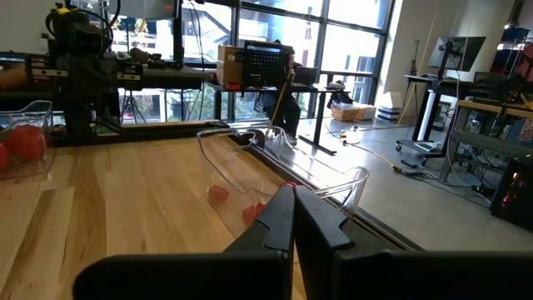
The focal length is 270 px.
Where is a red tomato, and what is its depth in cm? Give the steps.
Pixel: (25, 142)
Edge pixels: (25, 125), (25, 160)
Size in the image = 160 - 125 = 35 px
True size ≈ 6.6 cm
Depth = focal length × true size / size in the image = 270 × 6.6 / 35 = 50.9 cm
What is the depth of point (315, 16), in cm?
444.2
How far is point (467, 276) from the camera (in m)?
0.035
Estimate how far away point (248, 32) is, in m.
4.031
